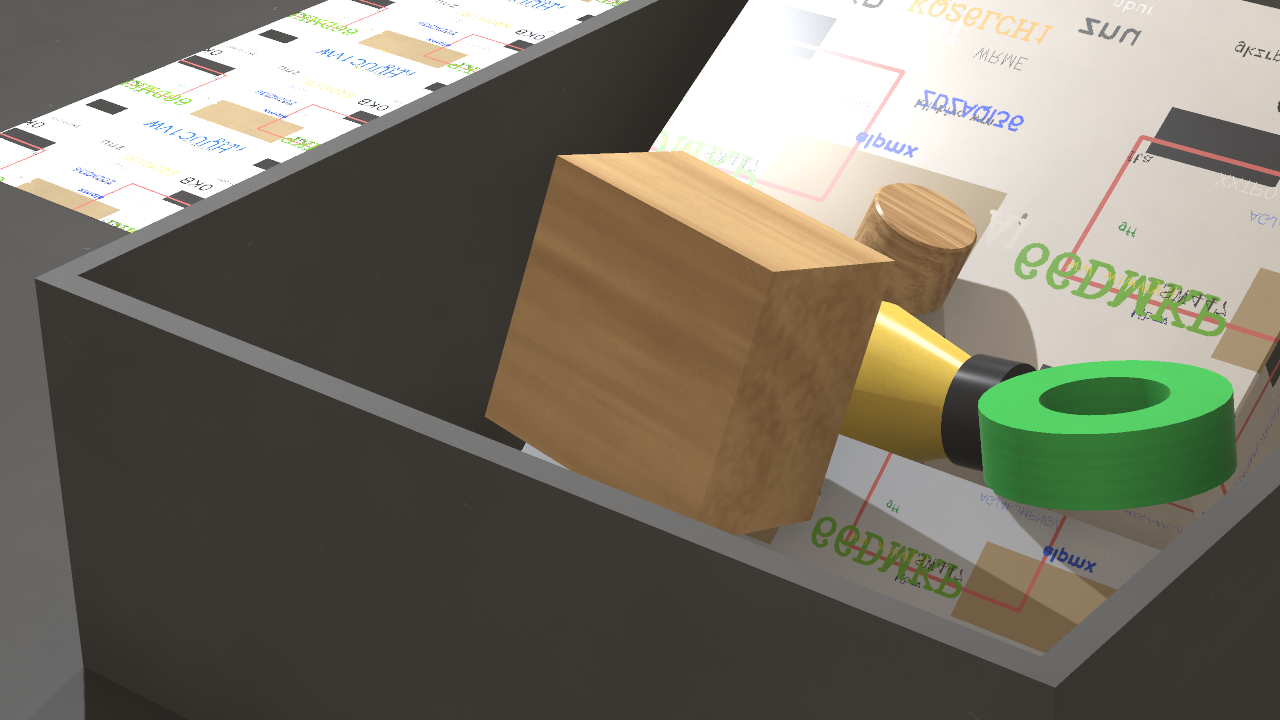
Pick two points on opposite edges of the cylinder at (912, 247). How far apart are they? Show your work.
Real size ≈ 3.0 cm
Opposite edges: (862, 222), (959, 271)
Size in the image = √((959 − 862)² + (271 − 222)²) = 109 px
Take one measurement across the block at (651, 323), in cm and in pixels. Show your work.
Real size ≈ 8.6 cm
Opposite edges: (522, 282), (852, 389)
Size in the image = √((852 − 522)² + (389 − 282)²) = 347 px
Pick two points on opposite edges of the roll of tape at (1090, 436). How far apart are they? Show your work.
Real size ≈ 6.0 cm
Opposite edges: (981, 443), (1234, 427)
Size in the image = √((1234 − 981)² + (443 − 427)²) = 254 px
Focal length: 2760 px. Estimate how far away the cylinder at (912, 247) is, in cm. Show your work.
Distance from the camera = focal length × real size ÷ size in the image = 2760 × 3.0 ÷ 109 = 76.0 cm
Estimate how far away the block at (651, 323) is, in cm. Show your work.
Distance from the camera = focal length × real size ÷ size in the image = 2760 × 8.6 ÷ 347 = 68.4 cm
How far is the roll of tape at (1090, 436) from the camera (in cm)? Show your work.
Distance from the camera = focal length × real size ÷ size in the image = 2760 × 6.0 ÷ 254 = 65.2 cm
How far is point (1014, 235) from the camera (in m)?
0.794
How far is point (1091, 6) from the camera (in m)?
0.831
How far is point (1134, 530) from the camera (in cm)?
76.7
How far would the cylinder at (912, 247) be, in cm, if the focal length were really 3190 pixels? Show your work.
Distance from the camera = focal length × real size ÷ size in the image = 3190 × 3.0 ÷ 109 = 87.8 cm
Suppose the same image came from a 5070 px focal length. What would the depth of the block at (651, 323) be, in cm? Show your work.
Distance from the camera = focal length × real size ÷ size in the image = 5070 × 8.6 ÷ 347 = 125.7 cm
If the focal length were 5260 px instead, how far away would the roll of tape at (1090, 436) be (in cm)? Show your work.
Distance from the camera = focal length × real size ÷ size in the image = 5260 × 6.0 ÷ 254 = 124.3 cm
